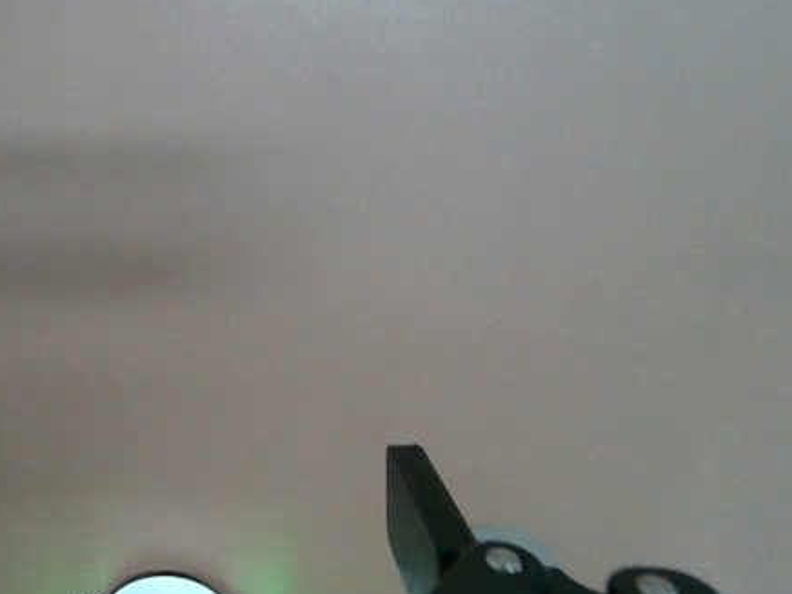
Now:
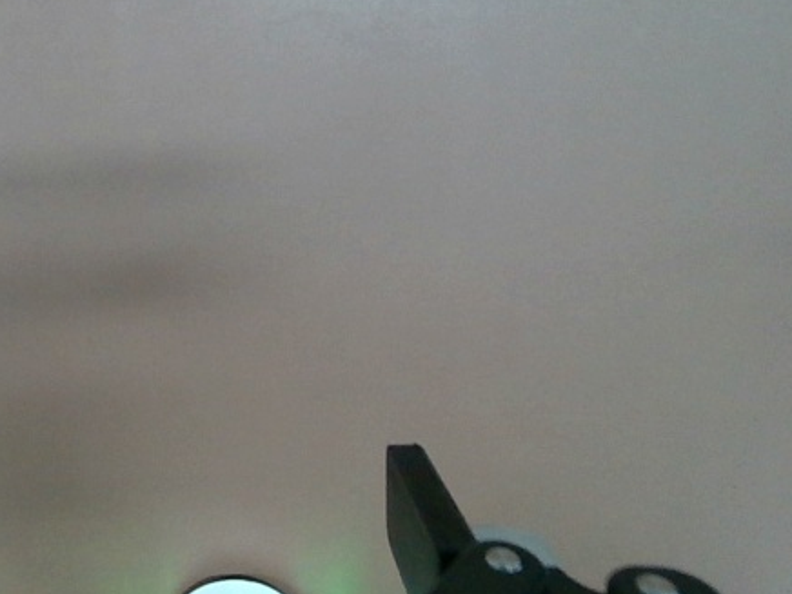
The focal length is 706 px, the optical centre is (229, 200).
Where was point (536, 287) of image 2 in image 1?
[483, 296]
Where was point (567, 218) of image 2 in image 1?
[516, 228]
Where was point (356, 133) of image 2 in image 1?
[309, 132]
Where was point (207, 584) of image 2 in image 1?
[141, 579]
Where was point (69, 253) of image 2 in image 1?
[13, 239]
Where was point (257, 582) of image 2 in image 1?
[190, 579]
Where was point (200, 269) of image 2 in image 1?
[145, 262]
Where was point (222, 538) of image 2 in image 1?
[157, 534]
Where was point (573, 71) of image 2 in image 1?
[528, 81]
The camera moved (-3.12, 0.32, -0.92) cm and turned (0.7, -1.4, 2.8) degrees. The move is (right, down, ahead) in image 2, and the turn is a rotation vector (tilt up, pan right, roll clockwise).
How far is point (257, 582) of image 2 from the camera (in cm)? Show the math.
In image 1: (190, 579)
Lens distortion: small
Without the rotation = (190, 579) rotated by (-0.7, 1.4, -2.8) degrees = (226, 591)
Disparity in x = 226 − 257 = -31 px
Pixels from centre = 226 − 229 = -3 px
Depth = (focal length × move right − pixels from centre × move ahead) ÷ disparity = (706 × (-3.12) − (-3) × (-0.92)) ÷ (-31) = (-2202.72 − 2.76) ÷ (-31) = -2205.48 ÷ (-31) = 71.1 cm
